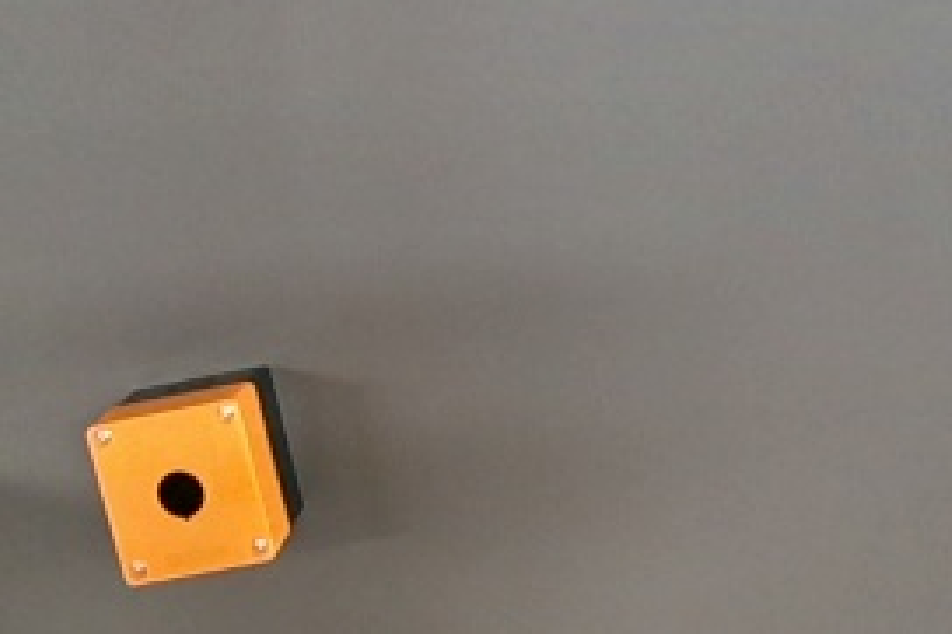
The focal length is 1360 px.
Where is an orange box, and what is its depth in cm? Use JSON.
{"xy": [190, 460], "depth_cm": 60.9}
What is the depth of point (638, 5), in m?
0.634
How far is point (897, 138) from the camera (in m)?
0.641
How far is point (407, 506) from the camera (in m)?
0.675
